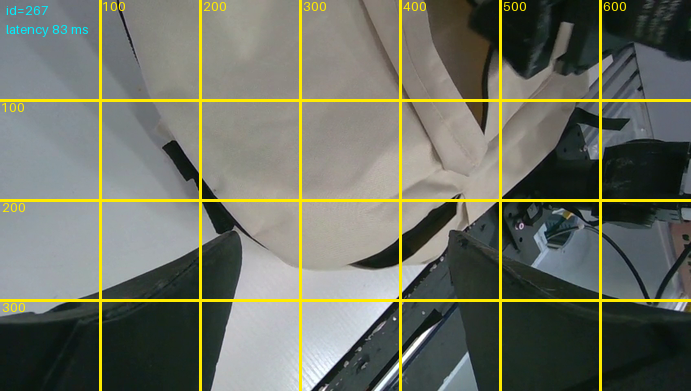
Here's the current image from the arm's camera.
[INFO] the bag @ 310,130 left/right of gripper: left
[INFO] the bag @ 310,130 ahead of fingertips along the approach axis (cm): 10
